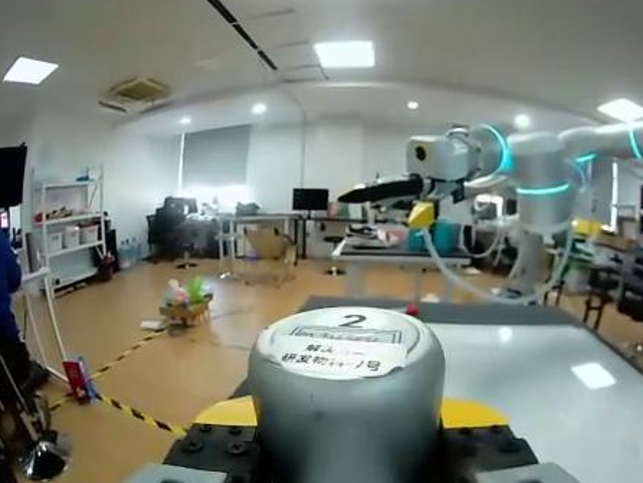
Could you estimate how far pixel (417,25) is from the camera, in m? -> 2.132 m.
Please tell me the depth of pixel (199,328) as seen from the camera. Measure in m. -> 2.329 m.
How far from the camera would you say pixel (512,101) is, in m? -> 3.218 m.
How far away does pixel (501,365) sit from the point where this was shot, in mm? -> 377 mm.
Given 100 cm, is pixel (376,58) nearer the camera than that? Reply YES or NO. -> NO.
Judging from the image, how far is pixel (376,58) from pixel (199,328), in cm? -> 323.7 cm.
